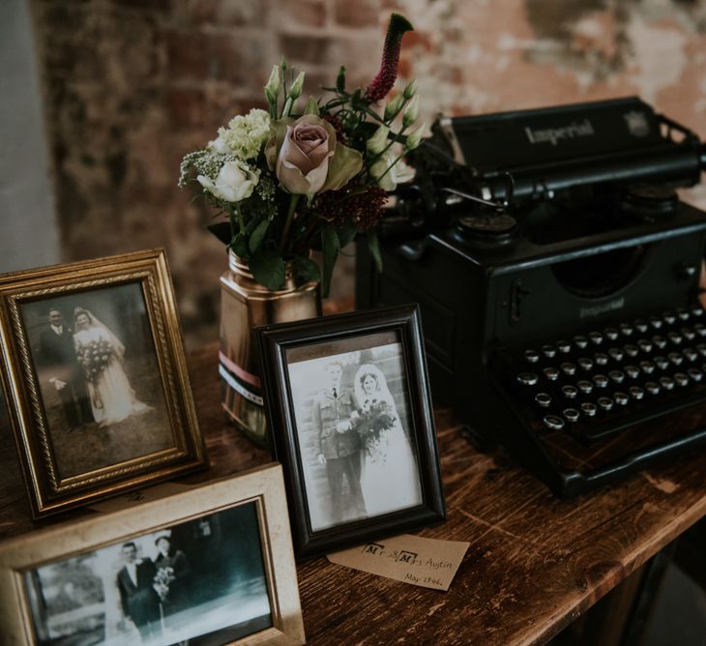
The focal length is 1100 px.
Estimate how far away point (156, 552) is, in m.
0.786
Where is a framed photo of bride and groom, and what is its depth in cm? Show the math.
Position in the image: (353, 425)
Edge pixels: (339, 315), (367, 540)
Size in pixels = √((367 − 339)² + (540 − 315)²) = 227 px
True size ≈ 18.6 cm
Distance = focal length × true size / size in pixels = 1100 × 18.6 / 227 = 90.1 cm
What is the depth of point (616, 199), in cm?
121.2
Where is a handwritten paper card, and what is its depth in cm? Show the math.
Position in the image: (407, 560)
Edge pixels: (327, 555), (460, 562)
Size in pixels = √((460 − 327)² + (562 − 555)²) = 133 px
True size ≈ 11.1 cm
Distance = focal length × true size / size in pixels = 1100 × 11.1 / 133 = 91.8 cm
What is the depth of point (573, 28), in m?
1.678
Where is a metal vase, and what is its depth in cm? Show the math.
Position in the image: (242, 339)
Edge pixels: (238, 426), (288, 266)
Size in pixels = √((288 − 238)² + (426 − 266)²) = 168 px
True size ≈ 15.3 cm
Distance = focal length × true size / size in pixels = 1100 × 15.3 / 168 = 100.2 cm
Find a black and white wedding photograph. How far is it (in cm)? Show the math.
Position in the image: (158, 588)
Edge pixels: (32, 611), (262, 567)
Size in pixels = √((262 − 32)² + (611 − 567)²) = 234 px
True size ≈ 16.8 cm
Distance = focal length × true size / size in pixels = 1100 × 16.8 / 234 = 79.0 cm
